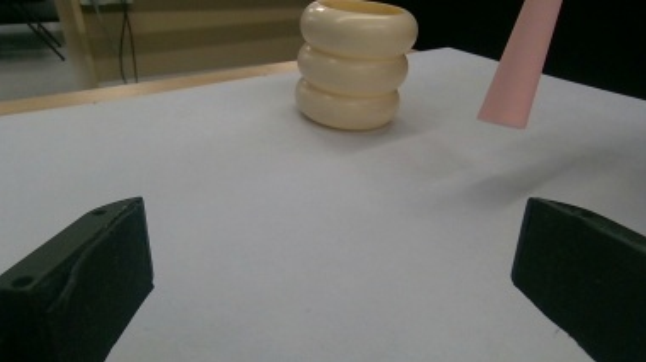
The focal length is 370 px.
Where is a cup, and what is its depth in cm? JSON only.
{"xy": [354, 65], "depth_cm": 30.8}
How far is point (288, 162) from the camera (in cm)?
29.2
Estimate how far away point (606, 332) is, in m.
0.07
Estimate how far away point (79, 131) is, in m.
0.31
